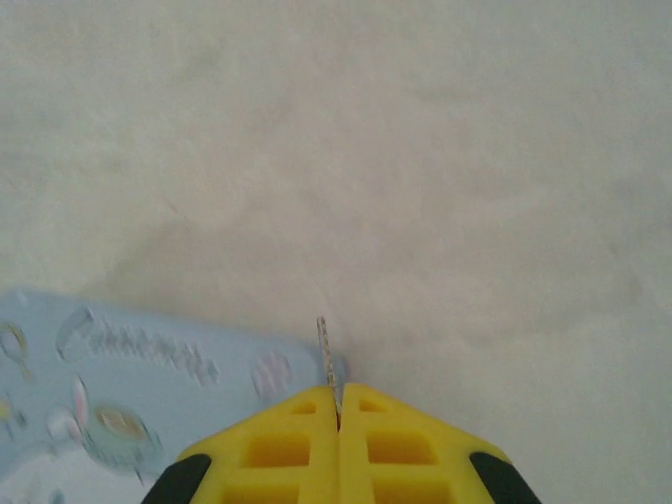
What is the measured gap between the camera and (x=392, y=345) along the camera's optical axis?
22.8 cm

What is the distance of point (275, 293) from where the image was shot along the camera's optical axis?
0.825 feet

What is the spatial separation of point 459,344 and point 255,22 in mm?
274

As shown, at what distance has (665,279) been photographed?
8.16 inches

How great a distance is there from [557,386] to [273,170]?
20.7 cm

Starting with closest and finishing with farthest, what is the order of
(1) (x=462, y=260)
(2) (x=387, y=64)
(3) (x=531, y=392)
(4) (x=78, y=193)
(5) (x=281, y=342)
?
(5) (x=281, y=342) < (3) (x=531, y=392) < (1) (x=462, y=260) < (2) (x=387, y=64) < (4) (x=78, y=193)

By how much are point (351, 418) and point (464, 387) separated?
0.159m

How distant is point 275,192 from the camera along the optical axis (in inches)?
10.62

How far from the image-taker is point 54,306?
193mm

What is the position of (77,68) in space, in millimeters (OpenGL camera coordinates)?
(-213, 155, -342)

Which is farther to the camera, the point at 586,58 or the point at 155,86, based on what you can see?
the point at 155,86

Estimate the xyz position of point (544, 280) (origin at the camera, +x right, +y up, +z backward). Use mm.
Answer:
(114, -15, -220)

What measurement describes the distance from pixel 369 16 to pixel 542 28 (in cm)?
11.4

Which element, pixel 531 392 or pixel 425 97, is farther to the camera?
pixel 425 97

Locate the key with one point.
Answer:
(327,352)

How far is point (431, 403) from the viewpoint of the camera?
216 mm

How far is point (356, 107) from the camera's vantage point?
273mm

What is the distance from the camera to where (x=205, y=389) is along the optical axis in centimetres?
16.6
